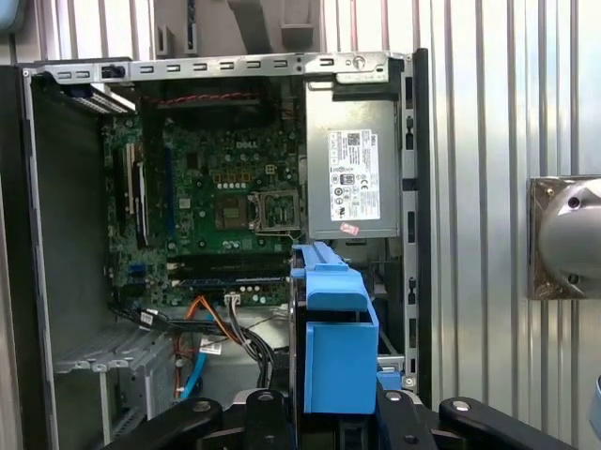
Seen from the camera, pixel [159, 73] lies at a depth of 12.0 inches.
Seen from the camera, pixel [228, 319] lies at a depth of 17.4 inches.
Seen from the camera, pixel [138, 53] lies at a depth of 18.7 inches.
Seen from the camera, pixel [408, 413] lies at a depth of 4.0 inches.
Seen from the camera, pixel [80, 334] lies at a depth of 15.5 inches.
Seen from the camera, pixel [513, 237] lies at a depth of 19.1 inches.
